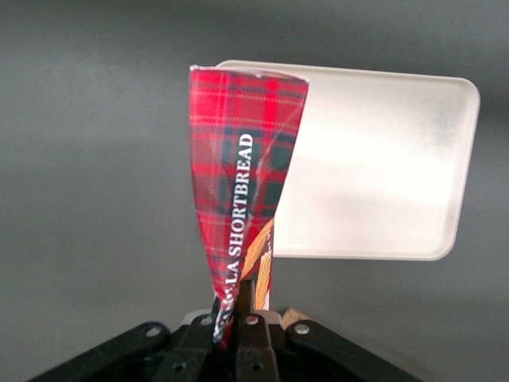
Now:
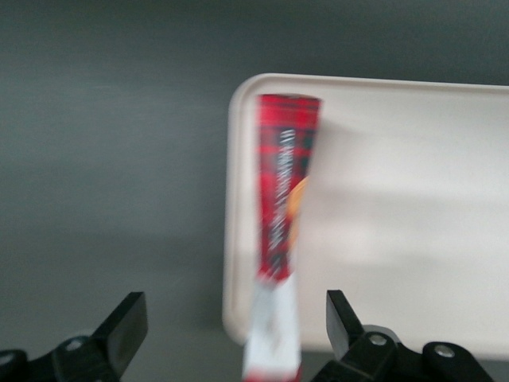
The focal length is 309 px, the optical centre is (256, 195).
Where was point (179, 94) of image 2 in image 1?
[167, 74]
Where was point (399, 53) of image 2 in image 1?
[321, 48]
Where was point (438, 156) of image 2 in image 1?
[350, 120]
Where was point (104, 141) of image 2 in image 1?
[112, 108]
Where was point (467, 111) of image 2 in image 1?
[368, 89]
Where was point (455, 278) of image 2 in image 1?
[363, 207]
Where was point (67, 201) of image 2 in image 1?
[84, 153]
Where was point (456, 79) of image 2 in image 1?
[360, 67]
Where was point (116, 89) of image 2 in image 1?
[121, 70]
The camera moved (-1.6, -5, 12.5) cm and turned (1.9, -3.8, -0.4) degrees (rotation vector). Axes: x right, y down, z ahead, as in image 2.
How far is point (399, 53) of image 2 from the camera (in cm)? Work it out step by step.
In image 1: (321, 48)
Lens distortion: small
With the camera's turn undone = (321, 48) rotated by (-1.9, 3.8, 0.4) degrees = (343, 59)
Parallax in x = 343 - 399 = -56 px
Pixels from centre = 343 - 256 = 87 px
Depth = (focal length * move right - pixels from centre * move ahead) / parallax = (309 * (-1.6) - 87 * 12.5) / (-56) = (-494.4 - 1087.5) / (-56) = -1581.9 / (-56) = 28.2 cm
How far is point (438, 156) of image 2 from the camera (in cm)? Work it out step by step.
In image 1: (350, 120)
Lens distortion: small
With the camera's turn undone = (350, 120) rotated by (-1.9, 3.8, 0.4) degrees = (373, 130)
Parallax in x = 373 - 438 = -65 px
Pixels from centre = 373 - 256 = 117 px
Depth = (focal length * move right - pixels from centre * move ahead) / parallax = (309 * (-1.6) - 117 * 12.5) / (-65) = (-494.4 - 1462.5) / (-65) = -1956.9 / (-65) = 30.1 cm
